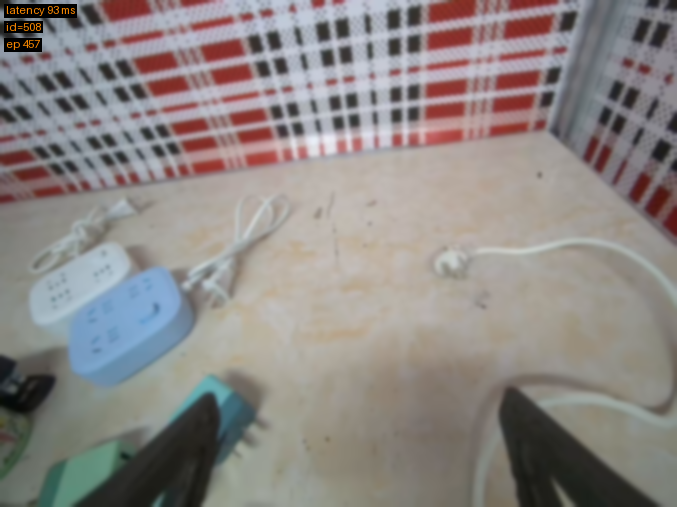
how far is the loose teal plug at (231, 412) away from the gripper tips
15.4 cm
